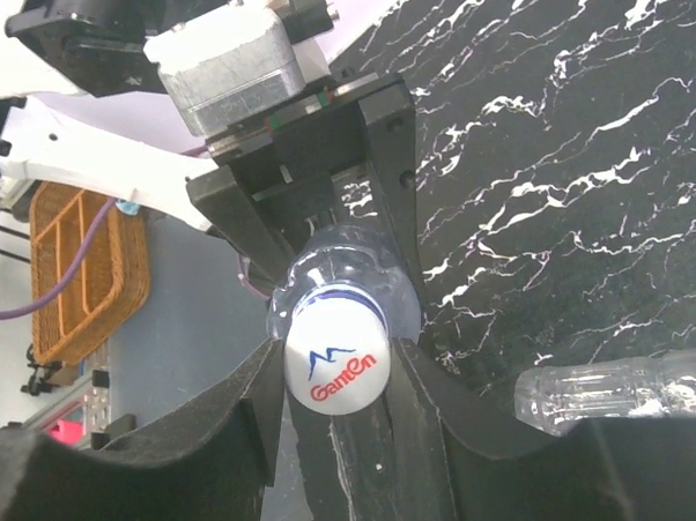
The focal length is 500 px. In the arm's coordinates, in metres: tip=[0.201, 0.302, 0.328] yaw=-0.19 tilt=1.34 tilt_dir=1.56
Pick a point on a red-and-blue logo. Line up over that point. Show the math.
Red-and-blue logo: at (337, 367)
Spot straight below the gripper: (337, 346)
Gap right in the image: about 0.000 m
Gap up in the image: about -0.007 m
Image right, in the arm's axes = (cos(yaw), sin(yaw)) = (cos(-0.19), sin(-0.19)) = (0.982, -0.189)
Image up, in the arm's axes = (-sin(yaw), cos(yaw)) = (0.189, 0.982)
Move = gap right * image right + gap up * image up = 0.000 * (0.982, -0.189) + (-0.007) * (0.189, 0.982) = (-0.001, -0.007) m
Target = tip + move = (0.201, 0.302) + (-0.001, -0.007) = (0.200, 0.295) m
Length of the move = sqrt((-0.001)^2 + (-0.007)^2) = 0.007 m
Lined up already (within 0.02 m)? 0.007 < 0.02, so yes
